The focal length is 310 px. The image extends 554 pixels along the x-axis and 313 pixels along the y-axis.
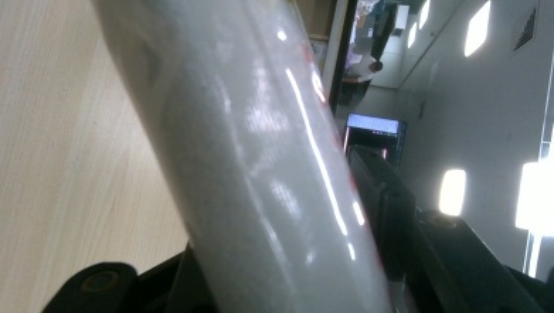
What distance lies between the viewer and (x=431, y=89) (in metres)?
3.669

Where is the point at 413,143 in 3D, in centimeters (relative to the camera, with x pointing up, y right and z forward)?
(16.3, 172.3, 385.9)

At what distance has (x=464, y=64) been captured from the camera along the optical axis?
10.782ft

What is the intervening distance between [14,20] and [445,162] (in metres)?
3.718

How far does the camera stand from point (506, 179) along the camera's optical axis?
2.636 metres

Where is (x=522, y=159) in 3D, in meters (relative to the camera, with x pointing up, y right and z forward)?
(-0.023, 2.060, 2.528)

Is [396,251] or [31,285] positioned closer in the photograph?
[396,251]

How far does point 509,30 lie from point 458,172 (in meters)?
1.442

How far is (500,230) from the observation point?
260.1cm

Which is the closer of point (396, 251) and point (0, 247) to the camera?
point (396, 251)

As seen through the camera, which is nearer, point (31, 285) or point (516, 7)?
point (31, 285)

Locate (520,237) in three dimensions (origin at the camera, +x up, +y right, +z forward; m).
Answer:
(-0.647, 1.953, 2.421)

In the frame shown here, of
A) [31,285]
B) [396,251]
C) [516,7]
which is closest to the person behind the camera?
[396,251]

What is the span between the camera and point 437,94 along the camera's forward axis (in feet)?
11.727

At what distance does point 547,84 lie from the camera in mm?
2443

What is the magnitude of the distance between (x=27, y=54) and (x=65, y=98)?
0.122ft

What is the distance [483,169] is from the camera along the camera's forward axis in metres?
2.865

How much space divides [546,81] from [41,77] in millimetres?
3315

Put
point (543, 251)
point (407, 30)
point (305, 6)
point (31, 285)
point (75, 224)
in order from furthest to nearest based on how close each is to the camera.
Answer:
point (407, 30) → point (543, 251) → point (305, 6) → point (75, 224) → point (31, 285)

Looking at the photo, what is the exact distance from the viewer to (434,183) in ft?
11.195

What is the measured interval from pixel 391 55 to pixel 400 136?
1009 mm

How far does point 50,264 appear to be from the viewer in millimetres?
229

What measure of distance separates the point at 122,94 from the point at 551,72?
3273 mm
